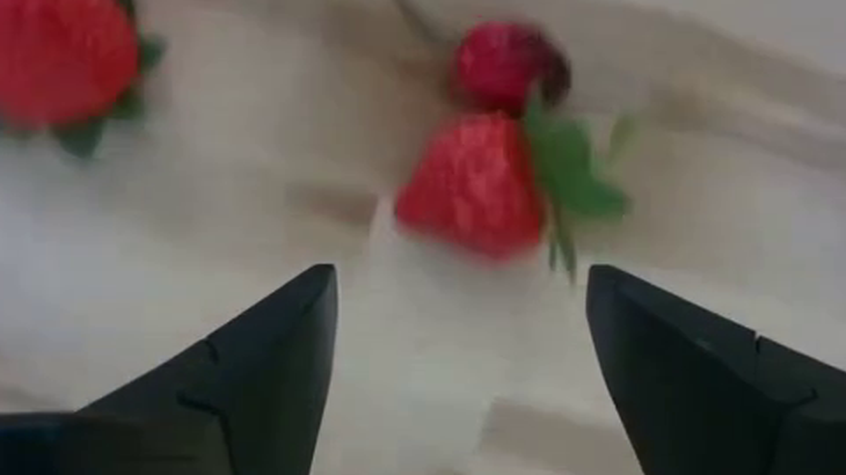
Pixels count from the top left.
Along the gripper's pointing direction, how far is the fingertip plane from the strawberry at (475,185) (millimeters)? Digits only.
13
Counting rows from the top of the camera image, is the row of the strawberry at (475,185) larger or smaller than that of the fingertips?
Smaller
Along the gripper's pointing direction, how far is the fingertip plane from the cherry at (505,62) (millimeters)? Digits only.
25
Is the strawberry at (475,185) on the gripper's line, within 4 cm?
Yep
